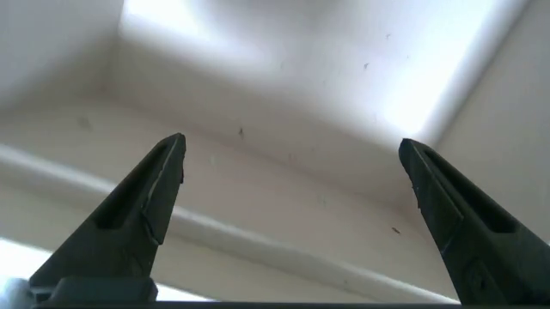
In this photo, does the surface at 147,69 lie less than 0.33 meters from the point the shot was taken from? yep
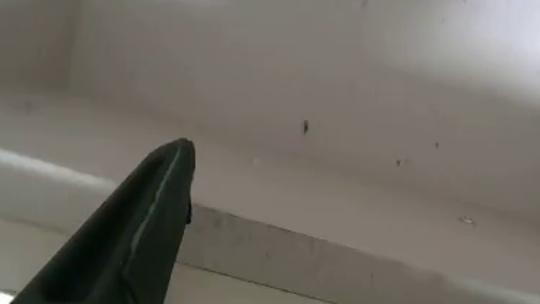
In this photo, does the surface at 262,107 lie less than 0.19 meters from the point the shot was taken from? nope
